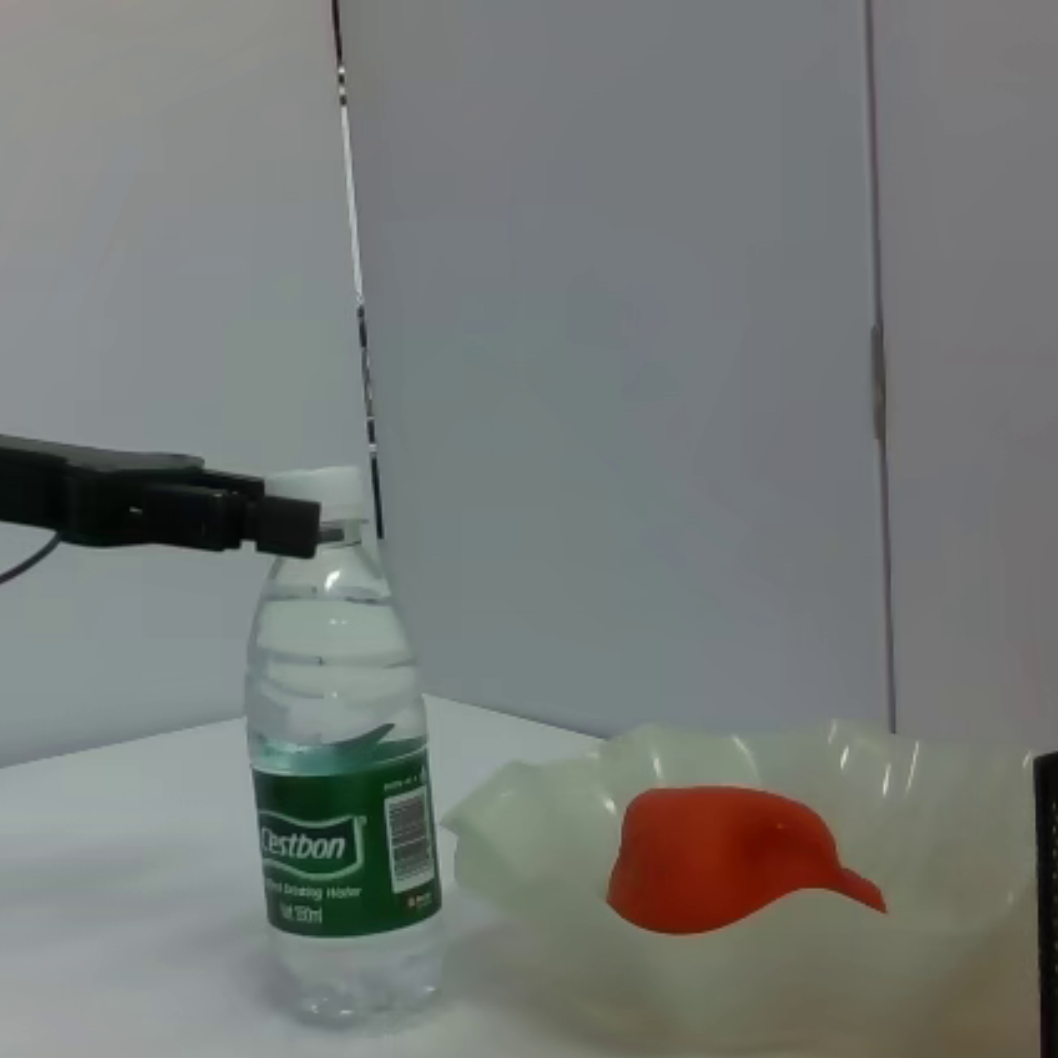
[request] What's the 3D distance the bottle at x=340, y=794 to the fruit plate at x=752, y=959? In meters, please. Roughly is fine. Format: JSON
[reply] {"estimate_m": 0.13}
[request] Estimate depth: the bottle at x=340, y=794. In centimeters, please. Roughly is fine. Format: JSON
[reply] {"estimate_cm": 47}
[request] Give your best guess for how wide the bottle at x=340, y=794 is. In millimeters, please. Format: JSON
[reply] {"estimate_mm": 58}
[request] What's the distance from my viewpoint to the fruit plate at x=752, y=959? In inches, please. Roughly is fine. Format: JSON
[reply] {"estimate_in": 17}
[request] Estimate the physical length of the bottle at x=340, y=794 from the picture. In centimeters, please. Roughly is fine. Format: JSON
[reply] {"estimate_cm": 17}
